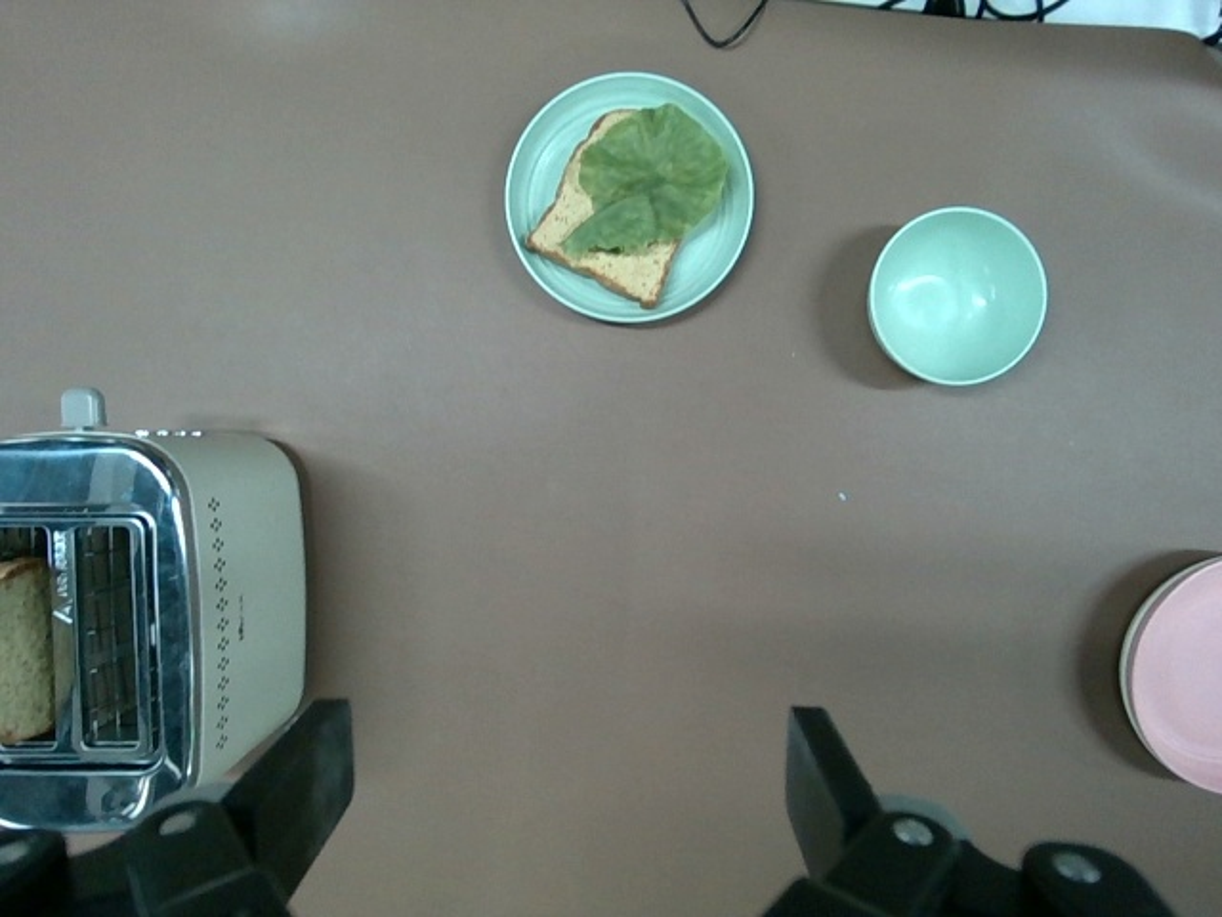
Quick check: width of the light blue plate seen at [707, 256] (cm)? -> 20
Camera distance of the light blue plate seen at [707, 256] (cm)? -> 60
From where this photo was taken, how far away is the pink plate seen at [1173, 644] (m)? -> 0.59
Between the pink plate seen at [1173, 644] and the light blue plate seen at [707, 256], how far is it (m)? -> 0.49
